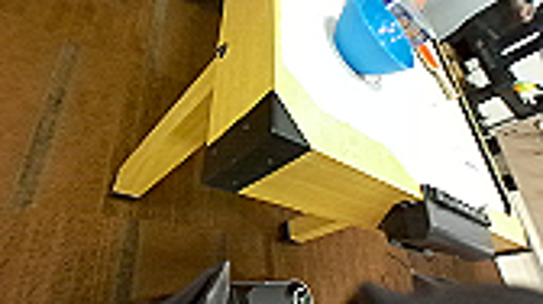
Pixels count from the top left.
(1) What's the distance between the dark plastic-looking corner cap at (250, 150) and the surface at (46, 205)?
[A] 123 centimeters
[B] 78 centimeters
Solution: [B] 78 centimeters
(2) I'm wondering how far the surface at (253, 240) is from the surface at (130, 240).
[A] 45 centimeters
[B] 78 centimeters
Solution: [A] 45 centimeters
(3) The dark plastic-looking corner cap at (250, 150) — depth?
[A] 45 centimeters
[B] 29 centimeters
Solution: [B] 29 centimeters
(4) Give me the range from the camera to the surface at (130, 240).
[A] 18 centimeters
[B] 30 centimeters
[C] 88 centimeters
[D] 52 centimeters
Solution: [C] 88 centimeters
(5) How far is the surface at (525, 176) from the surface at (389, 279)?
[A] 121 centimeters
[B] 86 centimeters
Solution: [A] 121 centimeters
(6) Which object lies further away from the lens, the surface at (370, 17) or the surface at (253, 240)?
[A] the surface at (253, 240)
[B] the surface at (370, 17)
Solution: [A] the surface at (253, 240)
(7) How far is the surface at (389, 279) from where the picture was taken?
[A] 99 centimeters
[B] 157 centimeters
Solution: [B] 157 centimeters
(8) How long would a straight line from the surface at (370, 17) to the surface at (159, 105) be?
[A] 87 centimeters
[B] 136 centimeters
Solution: [A] 87 centimeters
